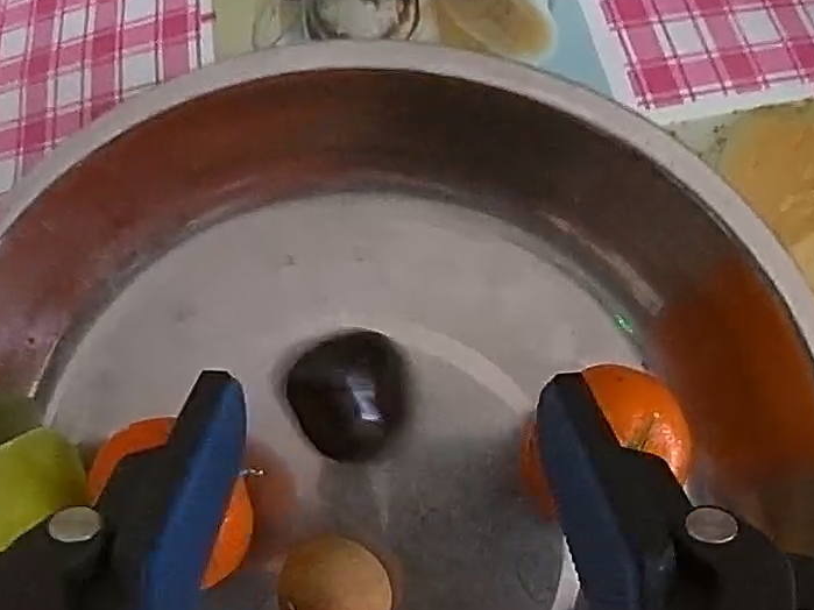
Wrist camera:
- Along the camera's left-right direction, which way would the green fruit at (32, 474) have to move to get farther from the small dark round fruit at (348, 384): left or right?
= left
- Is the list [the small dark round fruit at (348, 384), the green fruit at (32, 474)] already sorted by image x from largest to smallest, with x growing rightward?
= yes
